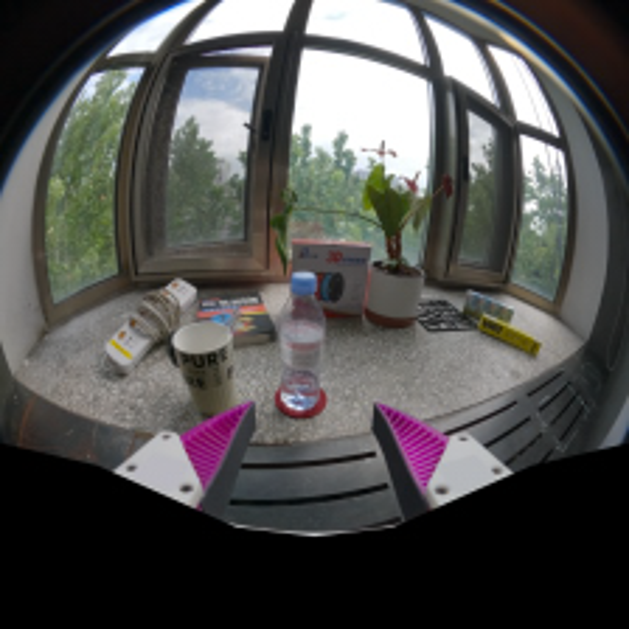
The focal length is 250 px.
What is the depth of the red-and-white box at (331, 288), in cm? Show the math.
Physical span ≈ 19.5 cm
Endpoints: (331, 242), (331, 313)
Span in the image = 313 − 242 = 71 px
Depth = focal length × physical span ÷ span in the image = 250 × 19.5 ÷ 71 = 68.7 cm
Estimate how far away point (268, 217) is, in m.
0.774
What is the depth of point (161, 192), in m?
0.717
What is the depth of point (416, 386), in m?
0.443
